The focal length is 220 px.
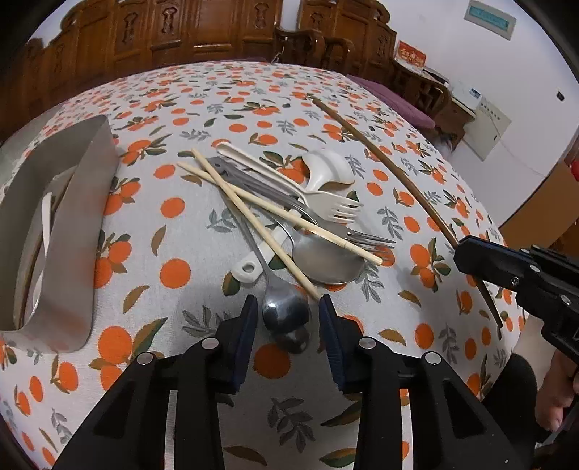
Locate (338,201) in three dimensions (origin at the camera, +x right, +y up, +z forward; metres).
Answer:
(0.037, 0.034, 0.163)

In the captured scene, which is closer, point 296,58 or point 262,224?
point 262,224

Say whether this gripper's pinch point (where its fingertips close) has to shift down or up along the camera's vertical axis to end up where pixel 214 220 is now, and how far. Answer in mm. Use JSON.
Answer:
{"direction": "up", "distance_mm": 53}

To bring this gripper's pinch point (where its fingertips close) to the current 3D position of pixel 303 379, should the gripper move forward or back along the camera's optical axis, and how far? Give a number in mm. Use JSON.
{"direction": "back", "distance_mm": 20}

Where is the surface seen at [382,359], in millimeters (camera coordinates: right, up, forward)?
(33, -40, 67)

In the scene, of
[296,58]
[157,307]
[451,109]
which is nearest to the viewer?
[157,307]

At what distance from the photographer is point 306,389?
108mm

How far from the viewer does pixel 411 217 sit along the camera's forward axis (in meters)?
0.206

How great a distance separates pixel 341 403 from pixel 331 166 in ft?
0.604

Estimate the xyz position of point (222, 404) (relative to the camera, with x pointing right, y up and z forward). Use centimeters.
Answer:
(-3.6, -8.6, 9.4)

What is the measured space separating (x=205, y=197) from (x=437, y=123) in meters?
1.367

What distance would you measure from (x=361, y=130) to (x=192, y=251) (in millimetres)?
295

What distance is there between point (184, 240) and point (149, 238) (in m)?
0.027

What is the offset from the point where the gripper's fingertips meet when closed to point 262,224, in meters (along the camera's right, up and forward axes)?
(-0.019, 0.051, 0.032)

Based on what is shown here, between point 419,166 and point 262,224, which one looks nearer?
point 262,224

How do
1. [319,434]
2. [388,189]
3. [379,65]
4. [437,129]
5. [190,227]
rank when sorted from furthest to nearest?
[437,129], [379,65], [388,189], [190,227], [319,434]

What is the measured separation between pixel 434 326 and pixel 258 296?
0.464 feet

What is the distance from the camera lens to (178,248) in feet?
0.454

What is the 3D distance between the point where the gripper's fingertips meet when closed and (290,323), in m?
0.016

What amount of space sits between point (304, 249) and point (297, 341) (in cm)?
6.3

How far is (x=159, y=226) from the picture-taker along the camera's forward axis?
5.68 inches

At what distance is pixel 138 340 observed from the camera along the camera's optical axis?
0.101m

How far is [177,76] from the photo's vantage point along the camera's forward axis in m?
0.336

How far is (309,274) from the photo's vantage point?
0.144 m

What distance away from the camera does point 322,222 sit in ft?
0.559

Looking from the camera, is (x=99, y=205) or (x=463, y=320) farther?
(x=463, y=320)

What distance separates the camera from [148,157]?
18.0cm
